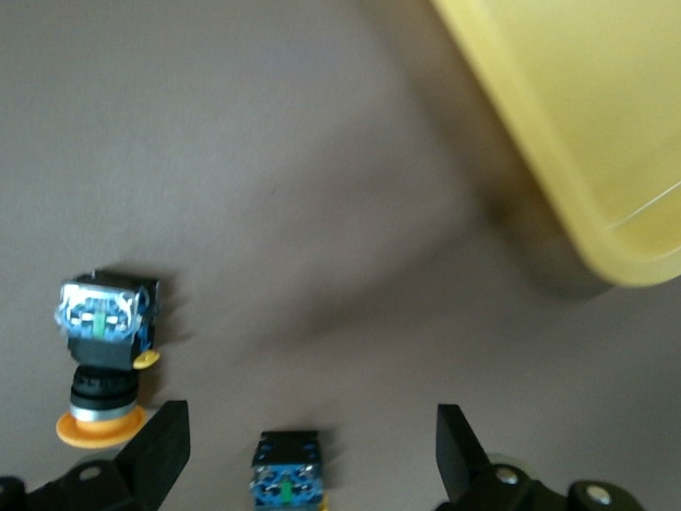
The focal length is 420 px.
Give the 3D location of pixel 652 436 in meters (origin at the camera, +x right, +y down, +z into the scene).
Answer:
(0.187, 0.108, 0.248)

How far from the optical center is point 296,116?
203mm

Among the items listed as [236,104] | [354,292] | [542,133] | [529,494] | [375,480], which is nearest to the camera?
[529,494]

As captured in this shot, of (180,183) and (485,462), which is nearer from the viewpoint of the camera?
(485,462)

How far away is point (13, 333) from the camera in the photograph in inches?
8.60

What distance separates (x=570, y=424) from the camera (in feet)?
0.80

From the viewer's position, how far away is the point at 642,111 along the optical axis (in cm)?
20.9

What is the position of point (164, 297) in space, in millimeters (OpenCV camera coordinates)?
(-91, 22, 218)

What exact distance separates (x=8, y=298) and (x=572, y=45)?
12.08 inches

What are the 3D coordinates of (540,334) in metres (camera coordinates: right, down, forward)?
(0.111, 0.044, 0.231)

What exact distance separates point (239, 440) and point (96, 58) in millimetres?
208

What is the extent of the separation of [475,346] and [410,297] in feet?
0.15

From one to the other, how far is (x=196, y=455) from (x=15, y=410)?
99mm

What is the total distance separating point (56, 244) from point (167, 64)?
0.341 feet

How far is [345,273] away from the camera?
0.721 ft

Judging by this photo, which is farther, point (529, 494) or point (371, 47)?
point (371, 47)

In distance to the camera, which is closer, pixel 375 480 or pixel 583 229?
pixel 583 229

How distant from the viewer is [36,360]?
222 millimetres

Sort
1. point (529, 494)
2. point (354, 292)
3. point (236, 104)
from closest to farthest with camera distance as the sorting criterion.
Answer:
point (529, 494), point (236, 104), point (354, 292)

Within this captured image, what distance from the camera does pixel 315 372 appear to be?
0.757 ft

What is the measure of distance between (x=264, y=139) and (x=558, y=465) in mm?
252

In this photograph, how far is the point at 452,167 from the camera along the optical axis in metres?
0.21

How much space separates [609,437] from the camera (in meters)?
0.25
